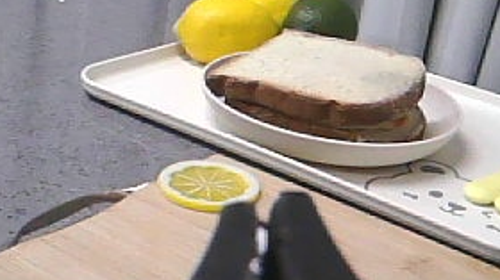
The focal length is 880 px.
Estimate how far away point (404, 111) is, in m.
0.597
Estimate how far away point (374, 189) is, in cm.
56.7
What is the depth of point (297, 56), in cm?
66.0
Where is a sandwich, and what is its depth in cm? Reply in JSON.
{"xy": [313, 84], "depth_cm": 61.1}
